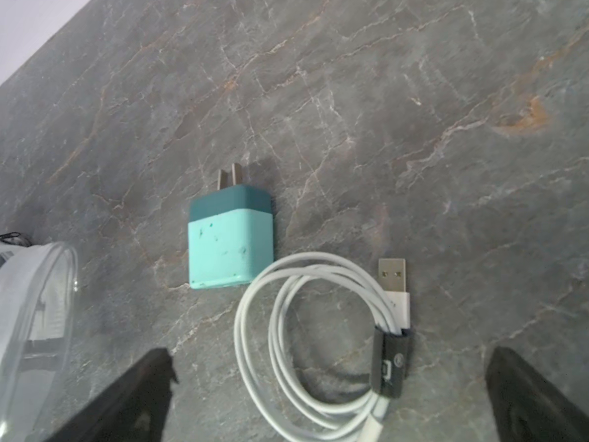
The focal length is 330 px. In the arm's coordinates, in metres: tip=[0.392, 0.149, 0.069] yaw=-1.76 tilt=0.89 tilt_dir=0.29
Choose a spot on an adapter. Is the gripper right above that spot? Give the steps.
Adapter: pixel (231, 246)
Spot straight below the gripper: (384, 348)
Offset right in the picture ≈ -0.072 m
Offset up in the picture ≈ 0.039 m
Picture right, in the arm's axes = (cos(yaw), sin(yaw)) = (cos(-1.76), sin(-1.76)) = (-0.188, -0.982)
Picture up, in the arm's axes = (-sin(yaw), cos(yaw)) = (0.982, -0.188)
Move = offset right × picture right + offset up × picture up = -0.072 × (-0.188, -0.982) + 0.039 × (0.982, -0.188) = (0.052, 0.063) m
New position = tip + move = (0.392, 0.149) + (0.052, 0.063) = (0.444, 0.212) m
Distance to move = √(0.052² + 0.063²) = 0.082 m
Lined up (within 0.02 m)? 0.082 ≥ 0.02, so no
